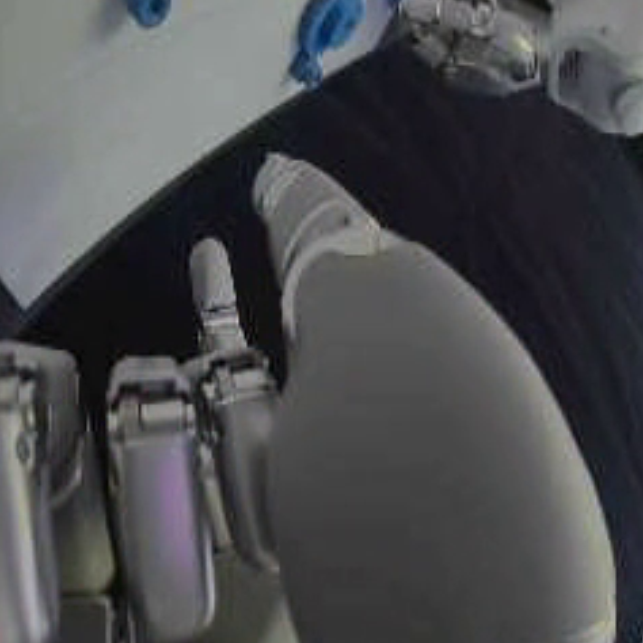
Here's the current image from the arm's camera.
Give me the range from the camera to the spot at pixel (x=4, y=297).
1: 70 millimeters
2: 157 millimeters
3: 46 millimeters
4: 105 millimeters
2: 157 millimeters
From the spot at pixel (x=622, y=166), how far is the spot at pixel (x=150, y=134)?
1: 1232 millimeters
2: 2299 millimeters
2: 2299 millimeters
is the spot at pixel (x=622, y=166) behind the spot at pixel (x=50, y=248) depth-wise
1: No
2: Yes
2: Yes
Depth reading at the spot at pixel (x=150, y=134)?
1: 270 millimeters
2: 175 millimeters
2: 175 millimeters
what's the real distance the spot at pixel (x=80, y=161) to the spot at pixel (x=4, y=297)
1: 135 millimeters
2: 83 millimeters
2: 83 millimeters
Give the depth of the spot at pixel (x=61, y=237) relative to the camera.
1: 91 millimeters
2: 165 millimeters
2: 165 millimeters
Range to the spot at pixel (x=80, y=161)?
1: 140 millimeters
2: 53 millimeters
3: 86 millimeters
1: 140 millimeters
The spot at pixel (x=61, y=237) to the spot at pixel (x=50, y=248), how far? [millimeters]
8 millimeters.
